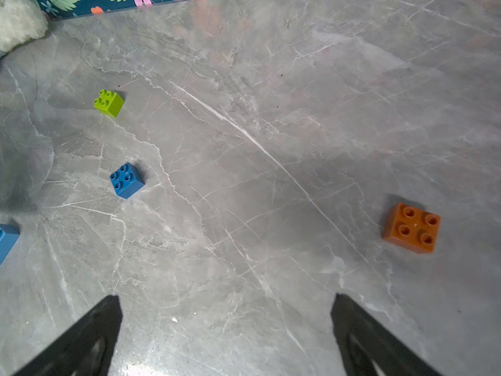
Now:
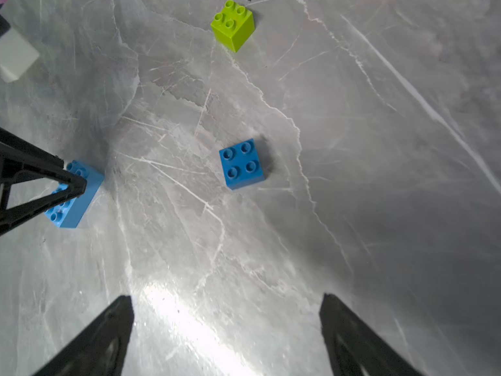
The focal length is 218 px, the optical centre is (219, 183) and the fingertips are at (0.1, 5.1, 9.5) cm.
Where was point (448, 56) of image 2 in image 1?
[221, 87]
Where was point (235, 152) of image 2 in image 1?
[118, 173]
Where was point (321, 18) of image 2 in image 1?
[160, 85]
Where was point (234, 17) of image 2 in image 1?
[106, 98]
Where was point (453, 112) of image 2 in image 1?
[229, 112]
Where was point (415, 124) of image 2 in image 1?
[214, 124]
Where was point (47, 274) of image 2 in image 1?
out of view
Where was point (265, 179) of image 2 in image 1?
[144, 184]
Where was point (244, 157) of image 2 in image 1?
[123, 174]
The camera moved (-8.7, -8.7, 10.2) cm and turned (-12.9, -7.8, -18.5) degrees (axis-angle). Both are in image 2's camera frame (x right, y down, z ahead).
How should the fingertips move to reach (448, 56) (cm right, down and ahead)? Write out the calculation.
In image 1: (221, 87)
Lens distortion: small
With the camera's turn undone = (221, 87) rotated by (12.9, 7.8, 18.5) degrees = (297, 31)
Disparity in x = 297 - 448 = -151 px
Pixels from centre = 297 - 219 = 78 px
Depth = (focal length × move right - pixels from centre × move ahead) / disparity = (218 × (-8.7) - 78 × 10.2) / (-151) = (-1896.6 - 795.6) / (-151) = -2692.2 / (-151) = 17.8 cm
Right of the camera ≈ 18.7 cm
Down from the camera ≈ -9.6 cm
From the fingertips = (right, down, depth) - fingertips = (18.7, -9.6, 17.8) - (0.1, 5.1, 9.5) = (18.6, -14.7, 8.3) cm
Between the fingers? no
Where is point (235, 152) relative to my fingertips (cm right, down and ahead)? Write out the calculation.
In image 1: (118, 173)
Lens distortion: small
With the camera's turn undone = (118, 173) rotated by (12.9, 7.8, 18.5) degrees = (164, 98)
Disparity in x = 164 - 235 = -71 px
Pixels from centre = 164 - 219 = -55 px
Depth = (focal length × move right - pixels from centre × move ahead) / disparity = (218 × (-8.7) - (-55) × 10.2) / (-71) = (-1896.6 - (-561)) / (-71) = -1335.6 / (-71) = 18.8 cm
Right of the camera ≈ 1.4 cm
Down from the camera ≈ -2.4 cm
From the fingertips = (right, down, depth) - fingertips = (1.4, -2.4, 18.8) - (0.1, 5.1, 9.5) = (1.3, -7.5, 9.3) cm
Between the fingers? no
